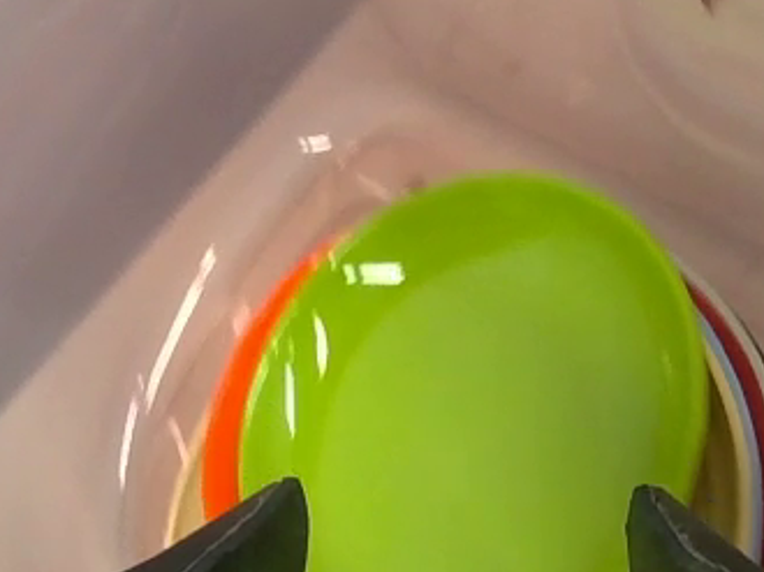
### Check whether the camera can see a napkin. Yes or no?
no

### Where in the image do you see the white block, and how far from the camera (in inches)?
no white block in this image

